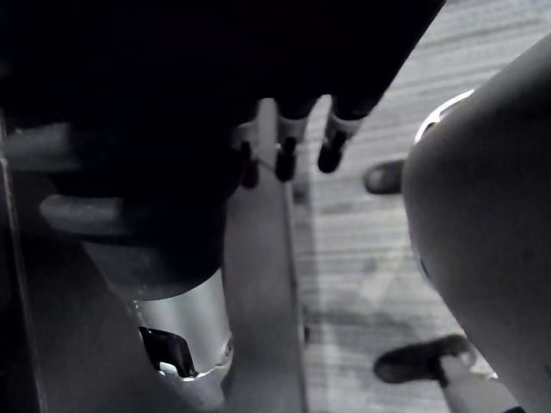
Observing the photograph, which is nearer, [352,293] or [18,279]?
[18,279]

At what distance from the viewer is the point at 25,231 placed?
3.44 inches

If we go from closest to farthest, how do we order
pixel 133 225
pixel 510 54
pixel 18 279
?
pixel 133 225, pixel 18 279, pixel 510 54

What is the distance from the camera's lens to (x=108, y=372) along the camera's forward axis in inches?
4.35

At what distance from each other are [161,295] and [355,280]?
54.2 cm

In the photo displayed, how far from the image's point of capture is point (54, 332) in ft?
0.309

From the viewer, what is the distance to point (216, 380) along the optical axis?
0.087m

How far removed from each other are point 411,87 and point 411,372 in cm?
56.2

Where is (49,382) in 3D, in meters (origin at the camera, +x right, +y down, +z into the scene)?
(-0.078, 0.059, 0.090)

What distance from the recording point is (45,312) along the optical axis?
0.092 metres

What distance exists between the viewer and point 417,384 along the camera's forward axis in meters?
0.530

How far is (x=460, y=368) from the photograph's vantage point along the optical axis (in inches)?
17.51

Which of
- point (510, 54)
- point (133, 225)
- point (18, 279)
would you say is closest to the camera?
point (133, 225)

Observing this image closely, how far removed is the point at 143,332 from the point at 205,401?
36 millimetres

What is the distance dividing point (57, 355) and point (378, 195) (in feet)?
1.751

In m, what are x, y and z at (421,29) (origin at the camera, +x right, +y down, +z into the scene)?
(0.038, -0.046, 0.064)

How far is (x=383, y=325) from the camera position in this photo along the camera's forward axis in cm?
54.0

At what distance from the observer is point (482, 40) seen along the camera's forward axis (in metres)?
0.472

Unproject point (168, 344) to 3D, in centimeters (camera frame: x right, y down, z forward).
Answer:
(-2.8, 3.6, 7.3)

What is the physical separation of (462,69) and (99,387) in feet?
2.189

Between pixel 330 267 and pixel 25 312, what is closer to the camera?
pixel 25 312

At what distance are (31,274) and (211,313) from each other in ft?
0.216

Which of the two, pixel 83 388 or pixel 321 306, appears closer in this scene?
pixel 83 388
